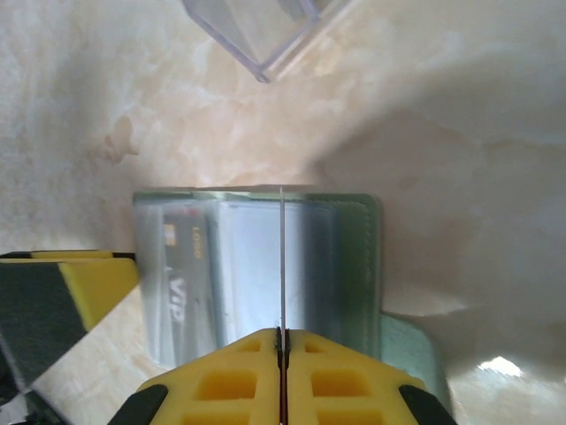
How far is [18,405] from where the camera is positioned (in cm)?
50.9

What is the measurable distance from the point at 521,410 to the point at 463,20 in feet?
0.358

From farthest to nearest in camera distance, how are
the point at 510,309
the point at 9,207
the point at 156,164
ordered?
1. the point at 9,207
2. the point at 156,164
3. the point at 510,309

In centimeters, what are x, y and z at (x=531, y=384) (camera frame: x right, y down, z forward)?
(6.8, 4.6, 9.4)

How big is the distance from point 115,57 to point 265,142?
13.8 centimetres

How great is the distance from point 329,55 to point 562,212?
84mm

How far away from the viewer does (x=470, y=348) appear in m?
0.103

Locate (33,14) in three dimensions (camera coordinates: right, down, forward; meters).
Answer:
(-0.214, -0.172, 0.295)

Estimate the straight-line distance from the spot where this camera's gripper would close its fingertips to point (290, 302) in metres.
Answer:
0.045

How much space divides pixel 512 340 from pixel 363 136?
0.244 feet

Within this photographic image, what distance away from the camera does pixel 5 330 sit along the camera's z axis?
0.497 ft

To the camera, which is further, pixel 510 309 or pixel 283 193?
pixel 283 193

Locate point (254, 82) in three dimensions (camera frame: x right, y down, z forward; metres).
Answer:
(-0.012, -0.055, 0.144)

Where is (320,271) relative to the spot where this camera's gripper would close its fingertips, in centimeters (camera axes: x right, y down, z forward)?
(1.3, -1.5, 3.4)

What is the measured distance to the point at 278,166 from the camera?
14.2cm

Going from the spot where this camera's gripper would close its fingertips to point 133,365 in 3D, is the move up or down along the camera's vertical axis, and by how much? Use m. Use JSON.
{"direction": "down", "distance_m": 0.077}

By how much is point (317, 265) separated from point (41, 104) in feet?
1.047

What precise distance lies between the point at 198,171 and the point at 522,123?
13.6 cm

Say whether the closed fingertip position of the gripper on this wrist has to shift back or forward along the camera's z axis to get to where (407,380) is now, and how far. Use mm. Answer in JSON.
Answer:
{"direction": "back", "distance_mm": 29}

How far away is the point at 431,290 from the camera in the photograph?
10.9cm

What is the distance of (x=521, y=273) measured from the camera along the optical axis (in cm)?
9.3

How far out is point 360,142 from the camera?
0.386 ft

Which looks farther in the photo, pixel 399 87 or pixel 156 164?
pixel 156 164

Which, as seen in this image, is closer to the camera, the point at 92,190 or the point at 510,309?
the point at 510,309

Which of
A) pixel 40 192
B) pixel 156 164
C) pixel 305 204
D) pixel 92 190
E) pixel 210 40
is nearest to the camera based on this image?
pixel 305 204

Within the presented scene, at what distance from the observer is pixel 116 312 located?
0.267 meters

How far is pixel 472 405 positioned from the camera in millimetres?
105
